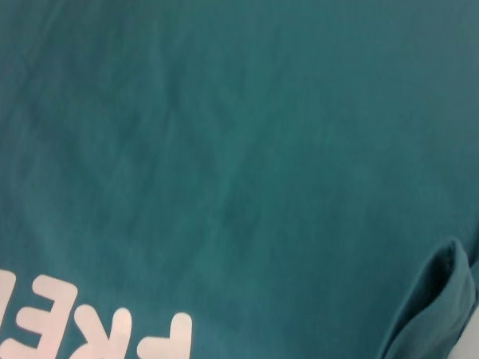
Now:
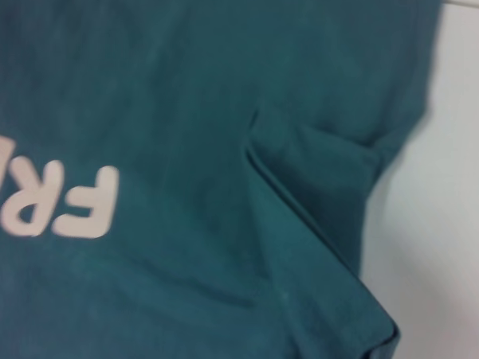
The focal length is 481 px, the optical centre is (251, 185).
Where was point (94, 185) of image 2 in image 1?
[168, 336]
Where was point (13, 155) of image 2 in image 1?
[75, 304]
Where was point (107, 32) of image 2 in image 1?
[169, 162]
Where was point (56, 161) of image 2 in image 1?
[123, 309]
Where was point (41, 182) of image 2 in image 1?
[107, 334]
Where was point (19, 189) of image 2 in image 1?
[84, 342]
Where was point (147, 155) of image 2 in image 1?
[222, 298]
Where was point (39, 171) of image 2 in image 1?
[105, 321]
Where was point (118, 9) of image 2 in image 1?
[179, 138]
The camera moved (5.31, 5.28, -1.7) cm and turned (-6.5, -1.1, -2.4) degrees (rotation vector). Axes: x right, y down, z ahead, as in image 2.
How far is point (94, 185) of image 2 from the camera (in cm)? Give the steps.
In image 1: (168, 336)
Lens distortion: small
Without the rotation = (168, 336) rotated by (6.5, 1.1, 2.4) degrees = (175, 274)
Shift in y = 274 - 185 = 89 px
Pixels from centre = 274 - 185 = 89 px
Depth = (focal length × move down - pixels from centre × move ahead) / shift = (481 × 5.28 - 89 × (-1.7)) / 89 = (2539.68 - (-151.3)) / 89 = 2690.98 / 89 = 30.2 cm
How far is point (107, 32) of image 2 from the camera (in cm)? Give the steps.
In image 1: (169, 162)
Lens distortion: small
Without the rotation = (169, 162) rotated by (6.5, 1.1, 2.4) degrees = (180, 104)
Shift in x = 180 - 107 = 73 px
Pixels from centre = 180 - 251 = -71 px
Depth = (focal length × move right - pixels from centre × move ahead) / shift = (481 × 5.31 - (-71) × (-1.7)) / 73 = (2554.11 - 120.7) / 73 = 2433.41 / 73 = 33.3 cm
